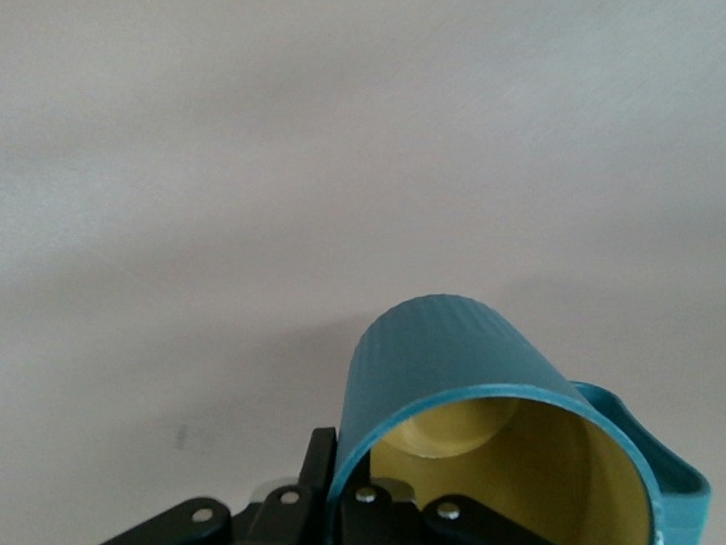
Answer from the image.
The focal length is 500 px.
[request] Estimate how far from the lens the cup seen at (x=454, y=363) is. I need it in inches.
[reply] 5.2
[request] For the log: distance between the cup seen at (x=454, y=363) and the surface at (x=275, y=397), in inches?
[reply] 9.8
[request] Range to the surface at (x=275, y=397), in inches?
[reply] 14.0
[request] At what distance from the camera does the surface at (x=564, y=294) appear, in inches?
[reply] 13.0
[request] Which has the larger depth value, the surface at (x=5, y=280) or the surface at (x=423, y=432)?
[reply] surface at (x=5, y=280)
